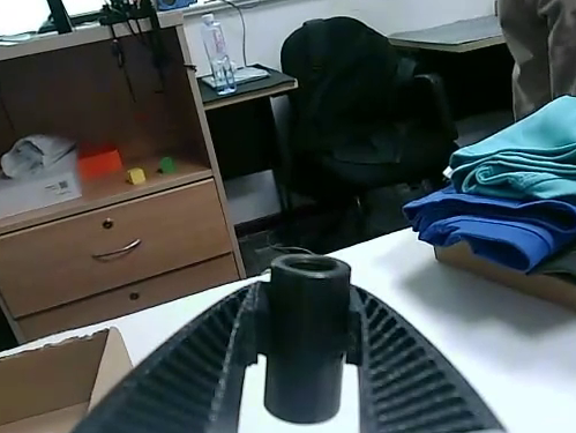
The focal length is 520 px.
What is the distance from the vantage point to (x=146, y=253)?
3.250 feet

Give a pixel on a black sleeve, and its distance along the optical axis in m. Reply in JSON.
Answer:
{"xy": [305, 349], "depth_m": 0.119}

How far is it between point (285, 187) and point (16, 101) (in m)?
0.74

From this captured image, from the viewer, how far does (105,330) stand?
32.8 centimetres

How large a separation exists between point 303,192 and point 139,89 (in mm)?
581

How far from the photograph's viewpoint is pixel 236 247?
1.05m

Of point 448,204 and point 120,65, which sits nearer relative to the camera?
point 448,204

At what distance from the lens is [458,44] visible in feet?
4.46

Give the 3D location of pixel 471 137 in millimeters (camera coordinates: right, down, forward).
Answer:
(604, -258, 1700)

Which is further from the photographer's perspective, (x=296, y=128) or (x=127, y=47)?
(x=296, y=128)

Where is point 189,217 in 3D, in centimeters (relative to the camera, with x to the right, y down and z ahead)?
(-18.4, 0.2, 99.1)

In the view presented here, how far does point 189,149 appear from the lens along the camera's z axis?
1.14m

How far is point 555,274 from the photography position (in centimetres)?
29.7

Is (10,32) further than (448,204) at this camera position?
Yes

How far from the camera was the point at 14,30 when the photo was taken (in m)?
1.35

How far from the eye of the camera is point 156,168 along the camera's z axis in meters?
1.07

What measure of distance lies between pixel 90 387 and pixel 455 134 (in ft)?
3.93

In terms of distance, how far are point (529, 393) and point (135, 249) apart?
81.8cm
